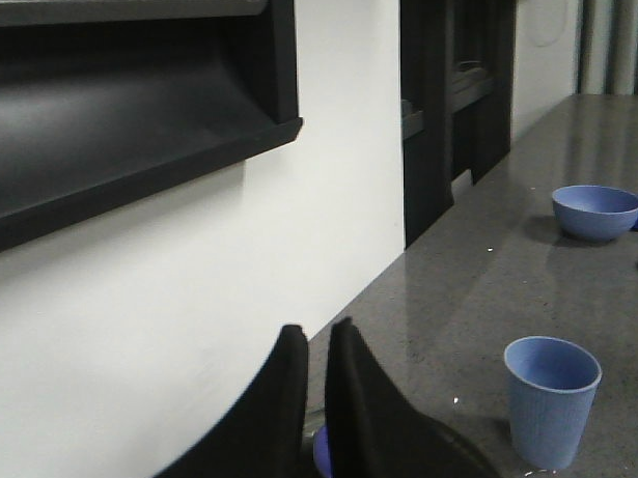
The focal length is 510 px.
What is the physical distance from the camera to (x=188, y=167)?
0.394 meters

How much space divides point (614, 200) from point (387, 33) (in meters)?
0.538

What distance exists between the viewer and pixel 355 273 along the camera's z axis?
79.4 cm

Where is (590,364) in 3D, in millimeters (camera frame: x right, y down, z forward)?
(249, 115, 476)

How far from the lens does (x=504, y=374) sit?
2.034 feet

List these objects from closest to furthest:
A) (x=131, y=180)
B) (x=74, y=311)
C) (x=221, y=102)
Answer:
(x=131, y=180) → (x=74, y=311) → (x=221, y=102)

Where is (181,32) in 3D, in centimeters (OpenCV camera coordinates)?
(-11.4, -17.0, 41.3)

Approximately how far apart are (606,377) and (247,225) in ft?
1.477

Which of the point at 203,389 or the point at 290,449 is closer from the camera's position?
the point at 290,449

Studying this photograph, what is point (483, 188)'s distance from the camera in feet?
4.003

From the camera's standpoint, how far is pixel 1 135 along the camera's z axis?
1.002 feet

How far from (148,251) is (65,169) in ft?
0.457

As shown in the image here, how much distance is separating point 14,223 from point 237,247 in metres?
0.273

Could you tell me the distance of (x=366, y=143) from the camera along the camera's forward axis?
75.2cm

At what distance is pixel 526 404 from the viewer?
0.471 metres

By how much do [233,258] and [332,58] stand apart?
11.19 inches

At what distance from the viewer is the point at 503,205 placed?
43.53 inches

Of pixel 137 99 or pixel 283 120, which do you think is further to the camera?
pixel 283 120

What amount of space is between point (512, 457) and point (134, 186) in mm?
434

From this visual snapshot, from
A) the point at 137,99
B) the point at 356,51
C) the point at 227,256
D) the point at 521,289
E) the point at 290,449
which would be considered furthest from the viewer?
the point at 521,289

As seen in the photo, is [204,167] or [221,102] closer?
[204,167]

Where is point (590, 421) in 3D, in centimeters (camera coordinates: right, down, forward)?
(28.4, 19.0, 54.5)

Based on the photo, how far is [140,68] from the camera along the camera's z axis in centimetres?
38.4
